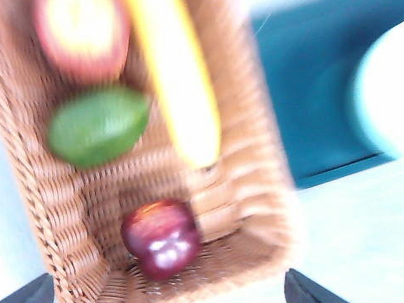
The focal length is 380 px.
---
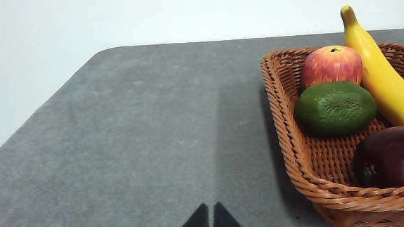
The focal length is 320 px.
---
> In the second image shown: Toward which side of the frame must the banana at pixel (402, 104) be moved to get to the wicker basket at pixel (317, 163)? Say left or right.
left
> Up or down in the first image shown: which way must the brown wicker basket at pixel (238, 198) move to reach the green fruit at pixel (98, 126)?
up
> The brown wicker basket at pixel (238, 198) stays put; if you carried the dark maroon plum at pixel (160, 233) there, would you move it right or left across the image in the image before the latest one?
right
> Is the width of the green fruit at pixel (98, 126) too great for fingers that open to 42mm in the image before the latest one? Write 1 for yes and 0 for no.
1
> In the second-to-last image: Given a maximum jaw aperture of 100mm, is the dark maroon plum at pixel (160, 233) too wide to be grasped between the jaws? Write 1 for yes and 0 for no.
0
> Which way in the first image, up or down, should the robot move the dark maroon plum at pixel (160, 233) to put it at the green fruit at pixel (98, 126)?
up
